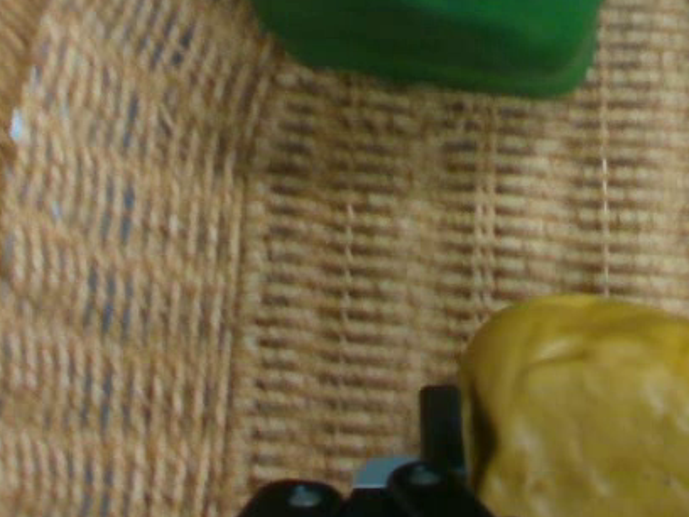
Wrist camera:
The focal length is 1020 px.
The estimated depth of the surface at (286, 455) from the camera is 0.23 meters.
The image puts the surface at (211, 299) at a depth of 0.24 meters.
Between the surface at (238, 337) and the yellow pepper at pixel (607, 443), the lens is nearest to the yellow pepper at pixel (607, 443).
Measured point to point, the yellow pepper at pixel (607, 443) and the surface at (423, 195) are 0.10 meters apart.
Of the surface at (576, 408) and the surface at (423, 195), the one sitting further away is the surface at (423, 195).
